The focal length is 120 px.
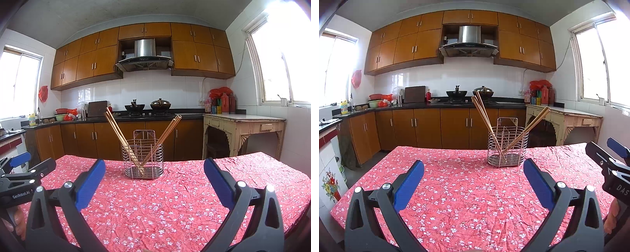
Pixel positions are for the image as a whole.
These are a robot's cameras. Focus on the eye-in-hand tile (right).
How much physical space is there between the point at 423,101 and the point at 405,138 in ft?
2.298

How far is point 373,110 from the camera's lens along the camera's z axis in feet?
4.418

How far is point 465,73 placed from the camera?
6.237 feet

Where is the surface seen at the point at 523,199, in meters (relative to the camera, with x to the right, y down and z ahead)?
(0.127, 0.188, 0.245)

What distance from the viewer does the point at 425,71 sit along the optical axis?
184.2cm

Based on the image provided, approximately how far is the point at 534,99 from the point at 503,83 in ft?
2.034

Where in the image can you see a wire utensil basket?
(507, 149)

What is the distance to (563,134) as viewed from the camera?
793mm

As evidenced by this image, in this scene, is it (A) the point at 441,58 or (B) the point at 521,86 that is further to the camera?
(B) the point at 521,86

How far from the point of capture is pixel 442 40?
4.989ft

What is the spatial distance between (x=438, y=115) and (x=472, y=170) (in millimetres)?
1217

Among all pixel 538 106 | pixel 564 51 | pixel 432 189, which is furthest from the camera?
pixel 564 51

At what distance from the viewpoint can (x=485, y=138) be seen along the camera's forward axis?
1600 mm

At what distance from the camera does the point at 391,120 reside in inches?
56.76

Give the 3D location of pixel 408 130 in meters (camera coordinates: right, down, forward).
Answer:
(-0.914, 0.060, 1.498)

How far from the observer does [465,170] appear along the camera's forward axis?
38.7cm

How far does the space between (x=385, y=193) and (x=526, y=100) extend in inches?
87.41
